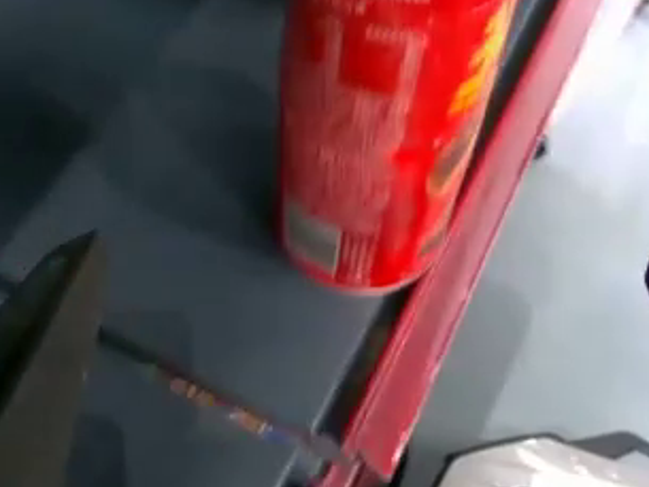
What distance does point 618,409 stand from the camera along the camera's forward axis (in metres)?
1.233

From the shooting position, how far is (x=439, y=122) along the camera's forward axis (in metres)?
0.186

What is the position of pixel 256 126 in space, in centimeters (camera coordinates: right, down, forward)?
(-2.8, -4.8, 29.8)

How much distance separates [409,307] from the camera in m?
0.264

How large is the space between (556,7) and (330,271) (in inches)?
7.17

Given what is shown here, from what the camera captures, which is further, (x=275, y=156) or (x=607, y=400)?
(x=607, y=400)

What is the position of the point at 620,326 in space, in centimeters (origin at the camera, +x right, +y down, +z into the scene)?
(56.2, 15.9, 131.0)

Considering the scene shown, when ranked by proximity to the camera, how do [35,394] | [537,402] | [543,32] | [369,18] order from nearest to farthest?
[35,394]
[369,18]
[543,32]
[537,402]

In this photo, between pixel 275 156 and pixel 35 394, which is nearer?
pixel 35 394

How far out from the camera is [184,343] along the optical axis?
0.822 feet

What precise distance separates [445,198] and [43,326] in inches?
6.08

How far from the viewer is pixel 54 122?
295mm

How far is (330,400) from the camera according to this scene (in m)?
0.243

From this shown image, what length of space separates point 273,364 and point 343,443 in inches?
1.46

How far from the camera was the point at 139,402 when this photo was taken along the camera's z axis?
23.9cm

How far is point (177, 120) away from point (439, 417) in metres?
0.983

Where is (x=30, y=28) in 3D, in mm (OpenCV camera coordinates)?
(-129, -94, 317)

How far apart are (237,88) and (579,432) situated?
1.095 m

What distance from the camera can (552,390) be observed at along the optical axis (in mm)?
1231

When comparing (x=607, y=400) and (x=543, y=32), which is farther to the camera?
(x=607, y=400)

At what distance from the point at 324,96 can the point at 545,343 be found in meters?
1.183

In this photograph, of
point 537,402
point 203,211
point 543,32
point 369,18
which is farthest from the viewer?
point 537,402

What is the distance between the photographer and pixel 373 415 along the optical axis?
0.825 ft
